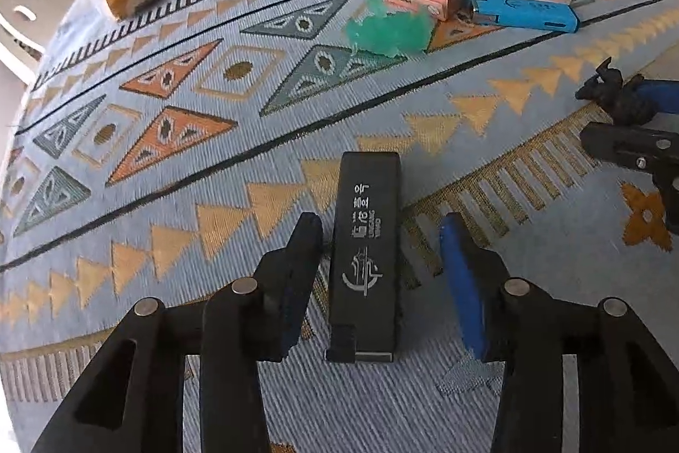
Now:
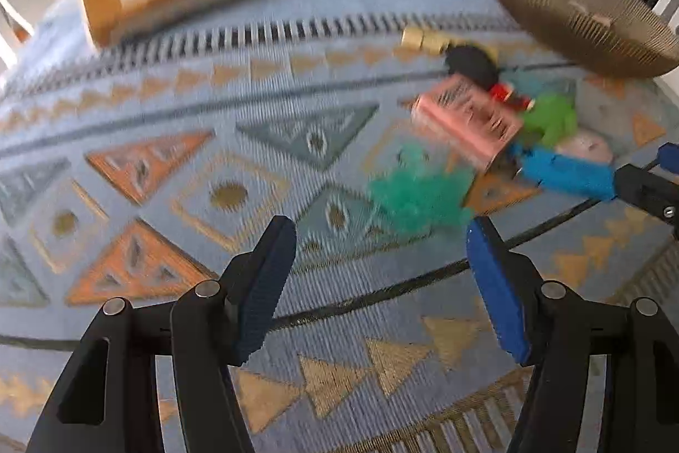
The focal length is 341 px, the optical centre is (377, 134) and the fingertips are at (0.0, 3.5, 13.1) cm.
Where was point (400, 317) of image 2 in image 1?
[385, 118]
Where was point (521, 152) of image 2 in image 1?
out of view
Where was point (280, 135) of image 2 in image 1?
[274, 27]
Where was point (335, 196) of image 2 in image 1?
[322, 51]
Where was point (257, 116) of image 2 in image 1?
[255, 20]
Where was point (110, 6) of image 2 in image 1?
out of view
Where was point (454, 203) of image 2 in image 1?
[422, 40]
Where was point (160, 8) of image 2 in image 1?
out of view
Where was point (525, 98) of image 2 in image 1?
out of view
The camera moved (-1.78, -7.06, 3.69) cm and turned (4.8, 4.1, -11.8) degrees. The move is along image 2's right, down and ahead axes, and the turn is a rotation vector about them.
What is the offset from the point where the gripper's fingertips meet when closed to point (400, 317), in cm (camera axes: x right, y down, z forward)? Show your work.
Same point in image 1: (385, 118)
Lens distortion: too large to triangulate
Depth by eye ≈ 12.8 cm
Right of the camera ≈ 1.0 cm
Down from the camera ≈ 7.7 cm
Offset = (right, down, depth) - fingertips = (1.0, 7.7, 12.8) - (0.0, 3.5, 13.1) = (1.0, 4.2, -0.3) cm
Between the fingers? no
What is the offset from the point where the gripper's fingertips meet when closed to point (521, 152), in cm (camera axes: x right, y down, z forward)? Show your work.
Same point in image 1: out of view, so can't triangulate
Depth by eye ≈ 18.7 cm
Right of the camera ≈ 8.4 cm
Down from the camera ≈ 1.1 cm
Offset = (right, down, depth) - fingertips = (8.4, 1.1, 18.7) - (0.0, 3.5, 13.1) = (8.4, -2.4, 5.6) cm
Between the fingers? no
